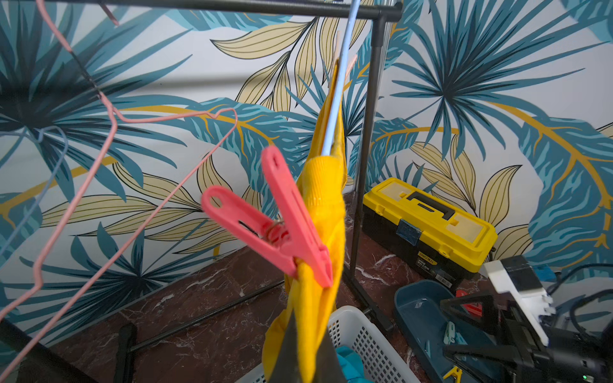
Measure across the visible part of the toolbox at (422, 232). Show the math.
True span ≈ 21.9 cm
Endpoints: (406, 262), (440, 199)
Apparent span = √((440 - 406)² + (262 - 199)²) = 72 px
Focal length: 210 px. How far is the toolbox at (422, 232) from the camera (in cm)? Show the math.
Distance from the camera = focal length × true span / apparent span = 210 × 21.9 / 72 = 63.9 cm
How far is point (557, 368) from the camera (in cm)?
25.0
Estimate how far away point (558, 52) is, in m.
0.454
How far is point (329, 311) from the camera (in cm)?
7.8
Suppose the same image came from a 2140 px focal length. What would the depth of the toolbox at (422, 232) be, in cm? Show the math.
Distance from the camera = focal length × true span / apparent span = 2140 × 21.9 / 72 = 650.9 cm
